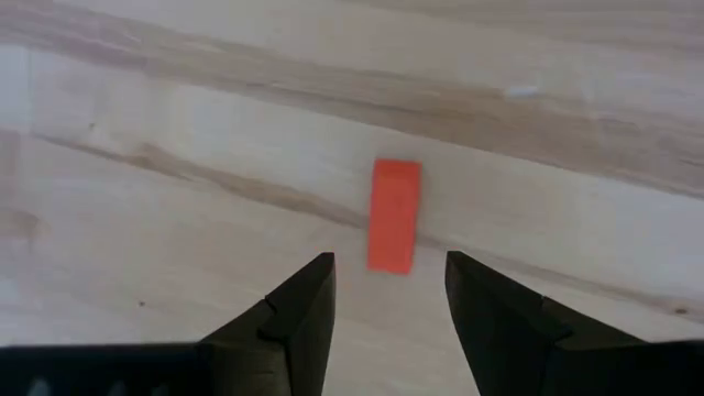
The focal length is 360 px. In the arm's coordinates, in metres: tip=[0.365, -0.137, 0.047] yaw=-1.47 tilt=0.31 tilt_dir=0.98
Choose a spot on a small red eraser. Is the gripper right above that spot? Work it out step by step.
Small red eraser: at (393, 216)
Where the gripper would land: (405, 228)
Gap right in the image ≈ -0.005 m
Gap up in the image ≈ 0.006 m
Image right, in the arm's axes = (cos(yaw), sin(yaw)) = (cos(-1.47), sin(-1.47)) = (0.101, -0.995)
Image up, in the arm's axes = (-sin(yaw), cos(yaw)) = (0.995, 0.101)
Move = gap right · image right + gap up · image up = -0.005 · (0.101, -0.995) + 0.006 · (0.995, 0.101) = (0.005, 0.006) m
Goal = tip + move = (0.365, -0.137) + (0.005, 0.006) = (0.370, -0.131) m
Length of the move = √(0.005² + 0.006²) = 0.008 m
Lined up (within 0.02 m)? 0.008 < 0.02, so yes
